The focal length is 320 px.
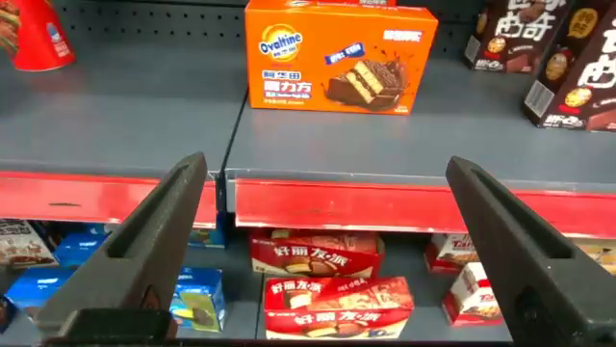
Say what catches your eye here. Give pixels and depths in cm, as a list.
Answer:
- orange wafer box (336,56): 29.0 cm

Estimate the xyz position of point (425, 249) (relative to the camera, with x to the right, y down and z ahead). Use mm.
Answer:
(246, 162, 656)

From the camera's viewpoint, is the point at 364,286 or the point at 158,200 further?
the point at 364,286

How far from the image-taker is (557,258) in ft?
0.247

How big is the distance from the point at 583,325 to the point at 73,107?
39.9 cm

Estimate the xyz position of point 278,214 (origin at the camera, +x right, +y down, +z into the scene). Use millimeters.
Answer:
(-23, 35, 256)

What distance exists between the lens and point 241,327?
20.20 inches

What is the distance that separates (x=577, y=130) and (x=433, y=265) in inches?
14.59

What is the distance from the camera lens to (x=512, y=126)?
330mm

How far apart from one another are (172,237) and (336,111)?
0.848 feet

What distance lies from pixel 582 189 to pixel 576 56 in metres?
0.124

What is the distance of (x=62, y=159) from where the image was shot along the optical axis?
257mm

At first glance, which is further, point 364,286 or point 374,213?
point 364,286

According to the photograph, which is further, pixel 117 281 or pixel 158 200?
pixel 158 200

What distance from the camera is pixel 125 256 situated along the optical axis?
0.079 metres

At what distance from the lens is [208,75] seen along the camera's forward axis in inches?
15.25

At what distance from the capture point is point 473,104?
1.189ft

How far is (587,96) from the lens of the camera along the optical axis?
0.999 feet
